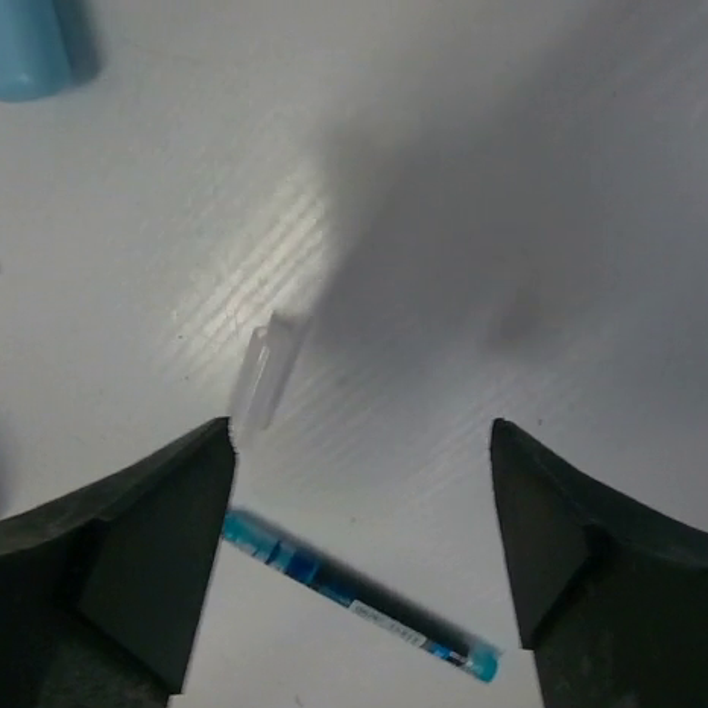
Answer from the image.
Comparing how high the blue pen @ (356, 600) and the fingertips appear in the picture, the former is lower.
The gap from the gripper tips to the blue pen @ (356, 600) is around 8.7 cm.
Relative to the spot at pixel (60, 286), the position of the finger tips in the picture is lower.
